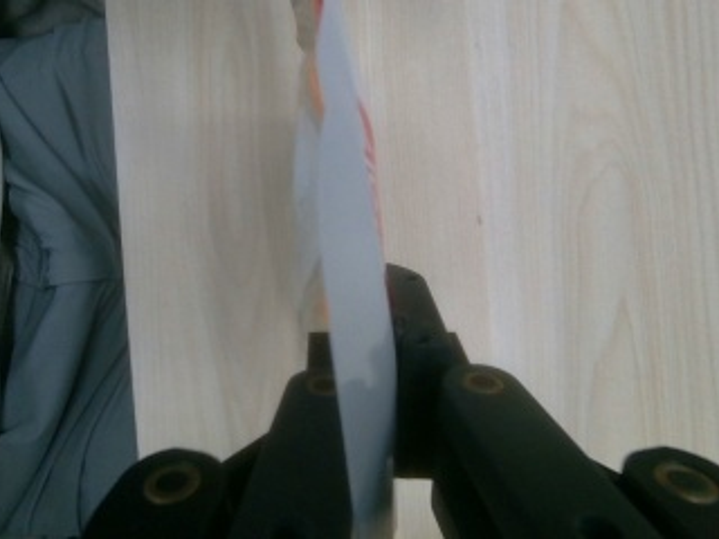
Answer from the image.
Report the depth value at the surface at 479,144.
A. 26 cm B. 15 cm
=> A.
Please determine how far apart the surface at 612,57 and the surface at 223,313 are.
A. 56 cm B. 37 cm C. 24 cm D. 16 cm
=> C.
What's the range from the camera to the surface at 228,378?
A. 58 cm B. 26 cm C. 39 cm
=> B.
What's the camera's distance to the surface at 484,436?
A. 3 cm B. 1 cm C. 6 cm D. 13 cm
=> C.
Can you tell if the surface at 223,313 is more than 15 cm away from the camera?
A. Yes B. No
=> A.
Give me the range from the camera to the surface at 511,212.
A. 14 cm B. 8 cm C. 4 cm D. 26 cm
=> D.
